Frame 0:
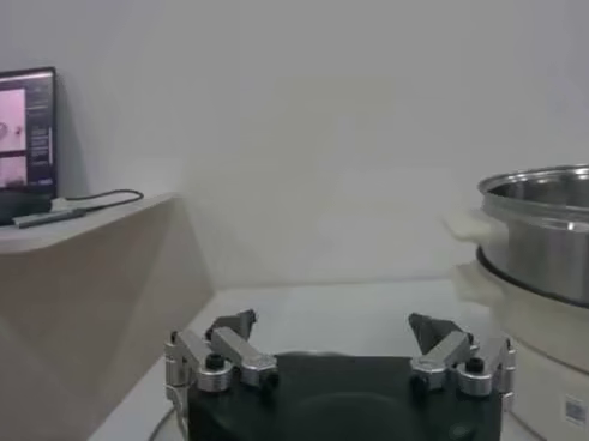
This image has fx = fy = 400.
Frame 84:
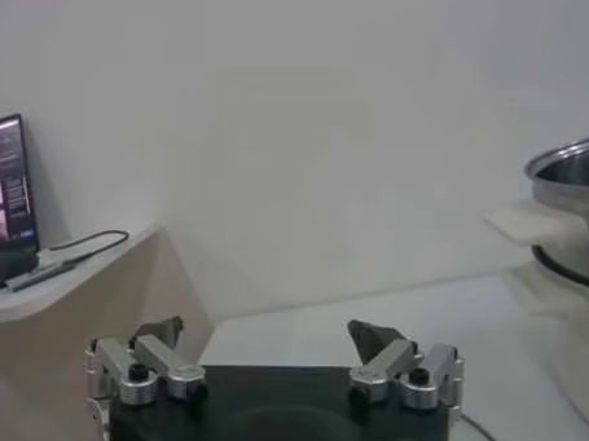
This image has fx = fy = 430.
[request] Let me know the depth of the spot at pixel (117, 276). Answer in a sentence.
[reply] The photo places the spot at pixel (117, 276) at a depth of 78.4 cm.
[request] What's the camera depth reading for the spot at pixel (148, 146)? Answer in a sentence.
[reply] From the viewpoint of this photo, the spot at pixel (148, 146) is 72.7 cm away.
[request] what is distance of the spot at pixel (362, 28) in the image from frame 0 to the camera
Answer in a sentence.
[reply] As far as I can tell, the spot at pixel (362, 28) in the image from frame 0 is 66.1 cm from the camera.
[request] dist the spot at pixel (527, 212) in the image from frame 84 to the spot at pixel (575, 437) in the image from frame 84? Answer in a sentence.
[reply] The distance of the spot at pixel (527, 212) in the image from frame 84 from the spot at pixel (575, 437) in the image from frame 84 is about 19.7 cm.
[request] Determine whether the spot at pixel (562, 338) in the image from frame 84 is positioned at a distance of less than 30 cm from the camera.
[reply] no
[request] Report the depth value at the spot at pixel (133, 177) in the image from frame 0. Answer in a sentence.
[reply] The distance from the camera to the spot at pixel (133, 177) in the image from frame 0 comes out to 80.3 cm.
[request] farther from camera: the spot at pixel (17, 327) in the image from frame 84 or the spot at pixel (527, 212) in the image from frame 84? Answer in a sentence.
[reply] Between the spot at pixel (527, 212) in the image from frame 84 and the spot at pixel (17, 327) in the image from frame 84, the one that lies farther from the camera is the spot at pixel (17, 327) in the image from frame 84.
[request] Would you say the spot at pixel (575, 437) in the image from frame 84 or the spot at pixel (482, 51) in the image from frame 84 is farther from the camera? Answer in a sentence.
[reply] Seen from the camera, of the spot at pixel (575, 437) in the image from frame 84 and the spot at pixel (482, 51) in the image from frame 84 the further one is the spot at pixel (482, 51) in the image from frame 84.
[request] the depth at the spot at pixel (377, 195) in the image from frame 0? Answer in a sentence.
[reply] In camera coordinates, the spot at pixel (377, 195) in the image from frame 0 has a depth of 71.2 cm.
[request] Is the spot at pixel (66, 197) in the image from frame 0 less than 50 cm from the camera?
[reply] no
